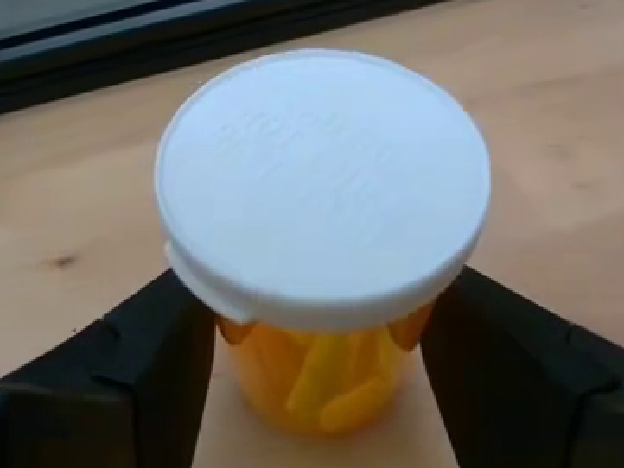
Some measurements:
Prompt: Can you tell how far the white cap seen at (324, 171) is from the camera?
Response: approximately 86 millimetres

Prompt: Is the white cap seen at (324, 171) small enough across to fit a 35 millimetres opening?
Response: no

